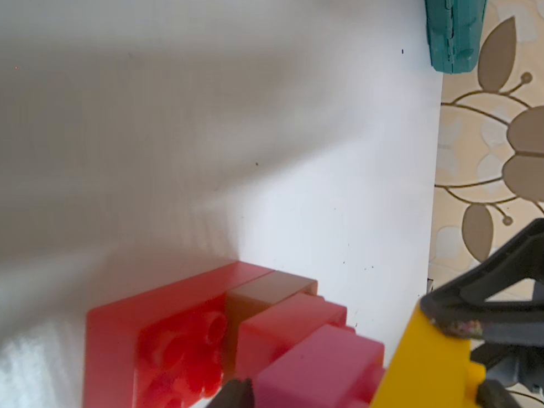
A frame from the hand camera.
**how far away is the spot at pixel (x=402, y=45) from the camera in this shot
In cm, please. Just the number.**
32.1

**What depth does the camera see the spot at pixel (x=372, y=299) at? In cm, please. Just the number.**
34.4

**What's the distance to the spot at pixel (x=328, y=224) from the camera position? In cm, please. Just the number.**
23.6

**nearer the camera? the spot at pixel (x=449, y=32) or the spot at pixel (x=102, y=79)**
spot at pixel (x=102, y=79)

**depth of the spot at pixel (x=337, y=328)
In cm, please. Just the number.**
12.5

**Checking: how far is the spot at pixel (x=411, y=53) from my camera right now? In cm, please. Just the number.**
34.6

